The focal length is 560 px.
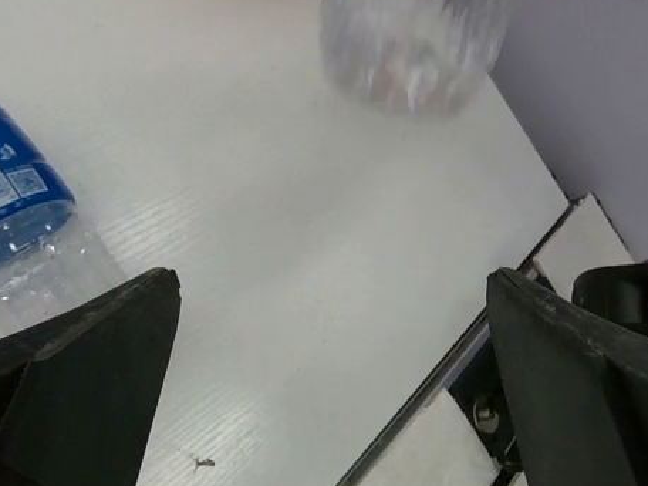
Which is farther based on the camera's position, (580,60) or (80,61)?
(580,60)

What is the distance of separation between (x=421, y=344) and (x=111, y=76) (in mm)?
303

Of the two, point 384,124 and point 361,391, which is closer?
point 361,391

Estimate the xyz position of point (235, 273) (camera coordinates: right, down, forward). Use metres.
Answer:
(-0.059, 0.020, 0.376)

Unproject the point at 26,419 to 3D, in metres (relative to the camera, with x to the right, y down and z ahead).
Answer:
(-0.044, 0.026, 0.085)

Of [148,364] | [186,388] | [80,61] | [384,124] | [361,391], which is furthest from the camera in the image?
[384,124]

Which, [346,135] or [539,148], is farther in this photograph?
[539,148]

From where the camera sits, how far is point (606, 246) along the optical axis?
2.204 ft

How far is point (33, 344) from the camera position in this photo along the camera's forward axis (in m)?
0.096

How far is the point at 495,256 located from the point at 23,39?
16.95 inches

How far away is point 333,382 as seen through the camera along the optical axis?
1.291 ft

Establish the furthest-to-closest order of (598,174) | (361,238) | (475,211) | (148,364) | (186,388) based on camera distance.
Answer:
(598,174)
(475,211)
(361,238)
(186,388)
(148,364)

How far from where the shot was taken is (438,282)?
487mm

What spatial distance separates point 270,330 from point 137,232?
0.107 meters

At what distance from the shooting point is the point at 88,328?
0.104m

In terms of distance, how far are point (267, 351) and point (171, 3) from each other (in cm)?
26.7

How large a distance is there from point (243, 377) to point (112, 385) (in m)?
0.251

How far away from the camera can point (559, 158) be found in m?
0.697

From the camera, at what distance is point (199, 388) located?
0.339m

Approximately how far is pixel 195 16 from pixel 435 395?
350mm

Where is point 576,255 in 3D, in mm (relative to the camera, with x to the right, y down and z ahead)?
(291, 14, 626)

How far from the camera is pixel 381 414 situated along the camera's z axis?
40.8 cm

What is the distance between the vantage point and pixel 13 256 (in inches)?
10.90
